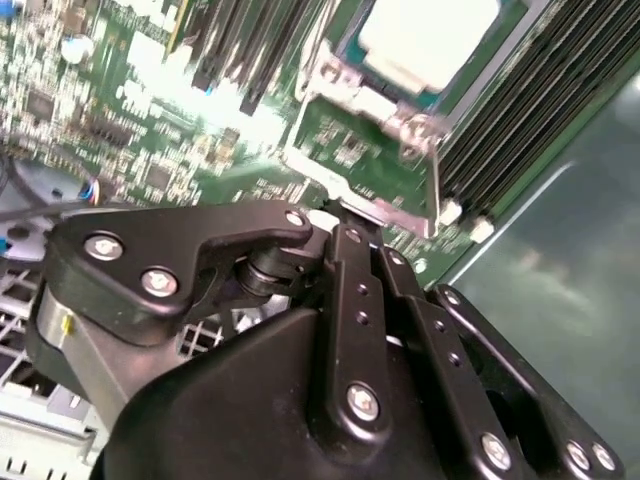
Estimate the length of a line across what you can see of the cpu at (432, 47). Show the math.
True size ≈ 4.7 cm
Endpoints: (360, 47), (476, 47)
Size in pixels = 476 − 360 = 116 px
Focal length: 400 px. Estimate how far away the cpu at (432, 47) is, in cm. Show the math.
Distance = focal length × true size / size in pixels = 400 × 4.7 / 116 = 16.2 cm
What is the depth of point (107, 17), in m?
0.161
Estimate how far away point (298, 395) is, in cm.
6.9
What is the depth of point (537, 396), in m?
0.094
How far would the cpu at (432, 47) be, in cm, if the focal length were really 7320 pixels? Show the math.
Distance = focal length × true size / size in pixels = 7320 × 4.7 / 116 = 296.6 cm
